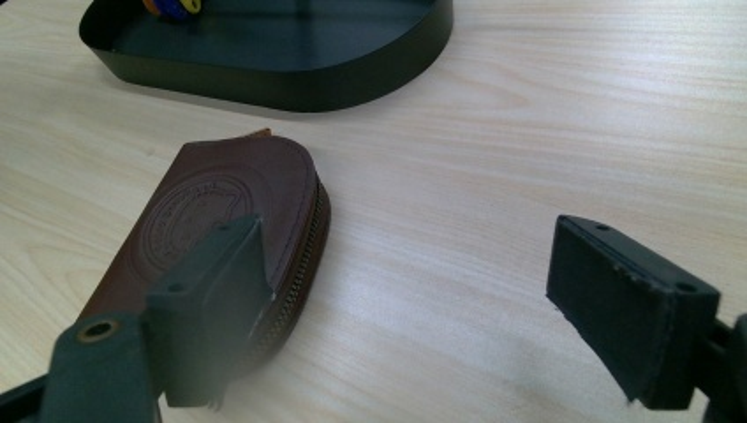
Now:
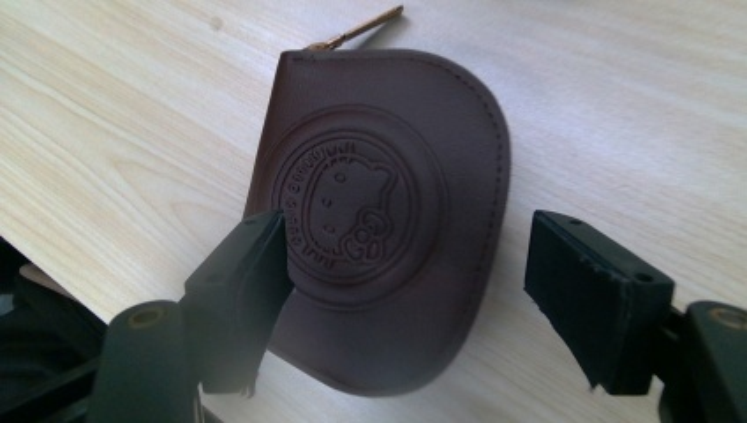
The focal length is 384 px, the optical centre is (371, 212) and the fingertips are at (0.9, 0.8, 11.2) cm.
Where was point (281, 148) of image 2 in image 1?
[164, 193]
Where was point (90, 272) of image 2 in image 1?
out of view
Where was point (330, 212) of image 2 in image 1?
[189, 225]
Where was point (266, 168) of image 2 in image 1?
[150, 206]
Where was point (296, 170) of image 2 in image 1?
[171, 203]
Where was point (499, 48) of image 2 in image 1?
[329, 148]
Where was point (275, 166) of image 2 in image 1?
[157, 204]
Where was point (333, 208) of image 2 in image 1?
[192, 222]
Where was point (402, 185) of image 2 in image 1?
[243, 201]
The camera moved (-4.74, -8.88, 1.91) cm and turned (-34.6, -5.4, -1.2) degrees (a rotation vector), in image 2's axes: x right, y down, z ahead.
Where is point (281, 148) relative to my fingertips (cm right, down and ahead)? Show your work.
Match in image 1: (164, 193)
Lens distortion: small
Corrected for the turn = (164, 193) rotated by (34.6, 5.4, 1.2) degrees = (168, -79)
Disparity in y = -79 - 148 = -227 px
Pixels from centre = -79 - 212 = -291 px
Depth = (focal length * move down - pixels from centre * move ahead) / disparity = (384 * (-8.88) - (-291) * 1.91) / (-227) = (-3409.92 - (-555.81)) / (-227) = -2854.11 / (-227) = 12.6 cm
Right of the camera = (x - centre x) * depth / focal length = (281 - 371) * 12.6 / 384 = -3.0 cm
Down from the camera = (y - centre y) * depth / focal length = (148 - 212) * 12.6 / 384 = -2.1 cm
Offset = (right, down, depth) - fingertips = (-3.0, -2.1, 12.6) - (0.9, 0.8, 11.2) = (-3.9, -2.9, 1.4) cm
Is that point where the fingertips would close? no
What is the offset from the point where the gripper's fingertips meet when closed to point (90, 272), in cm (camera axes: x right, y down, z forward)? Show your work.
Match in image 1: out of view, so can't triangulate
Depth by eye: about 18.7 cm
Right of the camera: about -13.9 cm
Down from the camera: about 3.0 cm
Offset = (right, down, depth) - fingertips = (-13.9, 3.0, 18.7) - (0.9, 0.8, 11.2) = (-14.8, 2.2, 7.5) cm
Is that point where the fingertips would close? no
